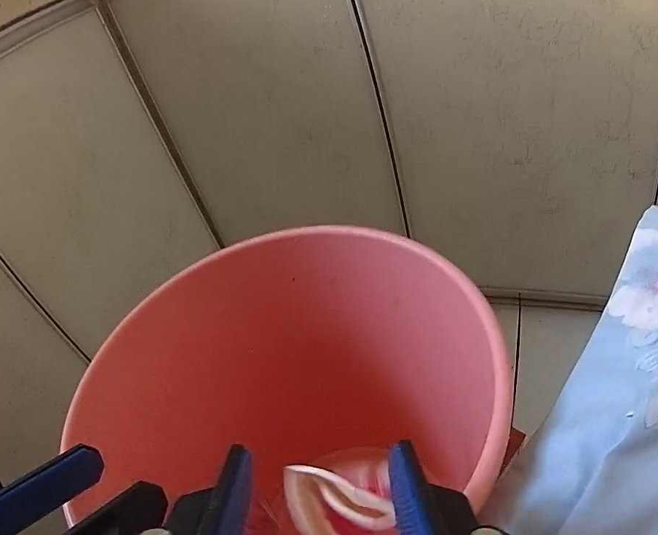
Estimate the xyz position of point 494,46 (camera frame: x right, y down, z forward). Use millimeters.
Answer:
(202, -280, 484)

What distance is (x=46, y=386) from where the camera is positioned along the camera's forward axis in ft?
1.689

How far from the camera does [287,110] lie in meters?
0.643

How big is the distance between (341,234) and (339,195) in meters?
0.475

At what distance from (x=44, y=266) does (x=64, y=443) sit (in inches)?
16.60

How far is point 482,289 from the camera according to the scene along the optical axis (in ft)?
2.504

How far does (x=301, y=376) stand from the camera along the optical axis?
32.6cm

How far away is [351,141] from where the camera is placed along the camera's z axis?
25.60 inches

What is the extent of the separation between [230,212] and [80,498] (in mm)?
692

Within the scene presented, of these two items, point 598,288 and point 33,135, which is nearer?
point 33,135

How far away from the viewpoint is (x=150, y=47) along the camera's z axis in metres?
0.616

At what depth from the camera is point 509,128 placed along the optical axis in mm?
551

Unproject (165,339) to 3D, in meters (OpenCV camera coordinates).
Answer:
(-0.104, 0.044, 0.270)

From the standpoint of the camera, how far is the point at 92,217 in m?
0.602

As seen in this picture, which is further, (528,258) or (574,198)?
(528,258)

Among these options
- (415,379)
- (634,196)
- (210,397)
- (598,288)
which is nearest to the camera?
(415,379)

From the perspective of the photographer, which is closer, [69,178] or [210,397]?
[210,397]

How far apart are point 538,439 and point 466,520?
8.7 cm

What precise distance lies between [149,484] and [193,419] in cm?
16.7

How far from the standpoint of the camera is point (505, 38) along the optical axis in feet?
1.544

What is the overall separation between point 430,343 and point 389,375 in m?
0.067

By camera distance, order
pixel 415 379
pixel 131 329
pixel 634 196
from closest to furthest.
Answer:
1. pixel 131 329
2. pixel 415 379
3. pixel 634 196

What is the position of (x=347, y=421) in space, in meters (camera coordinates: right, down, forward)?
(0.015, 0.120, 0.339)
